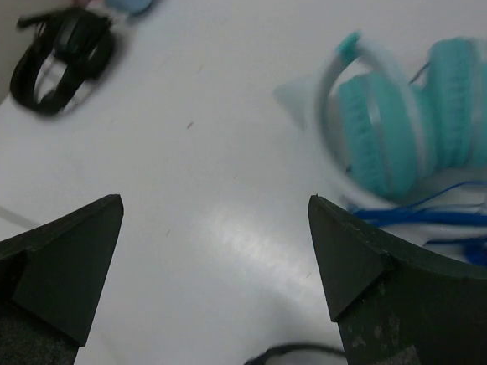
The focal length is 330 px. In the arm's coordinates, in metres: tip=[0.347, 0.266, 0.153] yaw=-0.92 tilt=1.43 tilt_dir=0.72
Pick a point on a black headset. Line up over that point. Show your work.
Black headset: at (78, 36)
Going straight down, the gripper lands at: (289, 268)
Gap right in the image ≈ -0.242 m
Gap up in the image ≈ 0.308 m
Image right, in the arm's axes = (cos(yaw), sin(yaw)) = (cos(-0.92), sin(-0.92)) = (0.606, -0.796)
Image up, in the arm's axes = (-sin(yaw), cos(yaw)) = (0.796, 0.606)
Move = gap right × image right + gap up × image up = -0.242 × (0.606, -0.796) + 0.308 × (0.796, 0.606) = (0.099, 0.379) m
Goal = tip + move = (0.347, 0.266) + (0.099, 0.379) = (0.446, 0.645) m
Length of the move = √(0.099² + 0.379²) = 0.392 m
Already lined up (within 0.02 m)? 0.392 ≥ 0.02, so no
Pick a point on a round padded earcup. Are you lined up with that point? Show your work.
Round padded earcup: at (380, 135)
Going straight down, the gripper lands at: (289, 268)
Gap right in the image ≈ 0.080 m
Gap up in the image ≈ 0.055 m
Image right, in the arm's axes = (cos(yaw), sin(yaw)) = (cos(-0.92), sin(-0.92)) = (0.606, -0.796)
Image up, in the arm's axes = (-sin(yaw), cos(yaw)) = (0.796, 0.606)
Move = gap right × image right + gap up × image up = 0.080 × (0.606, -0.796) + 0.055 × (0.796, 0.606) = (0.092, -0.030) m
Goal = tip + move = (0.347, 0.266) + (0.092, -0.030) = (0.439, 0.236) m
Length of the move = √(0.092² + (-0.030)²) = 0.097 m
Lined up (within 0.02 m)? 0.097 ≥ 0.02, so no
